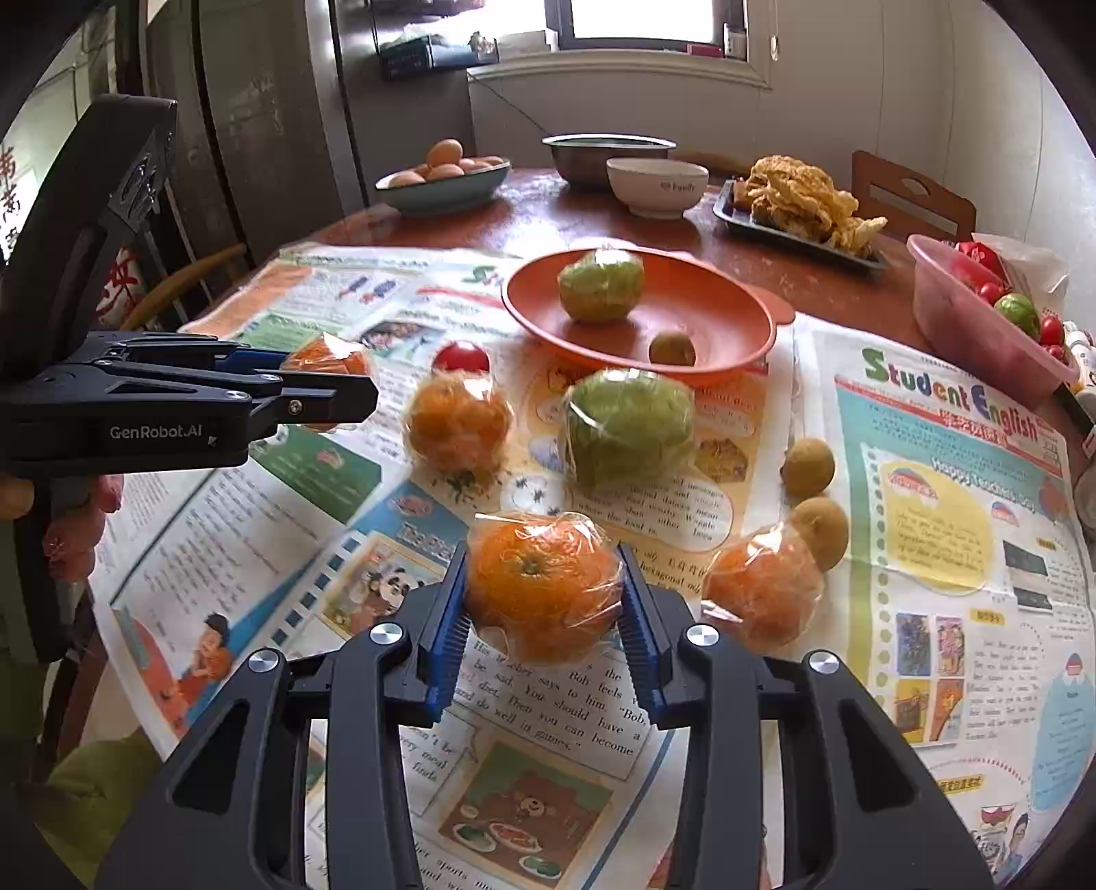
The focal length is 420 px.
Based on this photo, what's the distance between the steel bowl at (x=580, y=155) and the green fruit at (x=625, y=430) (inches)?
18.7 inches
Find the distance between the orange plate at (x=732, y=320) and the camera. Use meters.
0.218 meters
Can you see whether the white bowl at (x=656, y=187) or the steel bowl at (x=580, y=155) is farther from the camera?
the steel bowl
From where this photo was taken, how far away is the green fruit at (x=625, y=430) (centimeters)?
13.5 centimeters
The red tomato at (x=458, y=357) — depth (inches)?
7.5 inches
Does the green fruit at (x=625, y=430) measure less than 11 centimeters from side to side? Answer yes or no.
yes
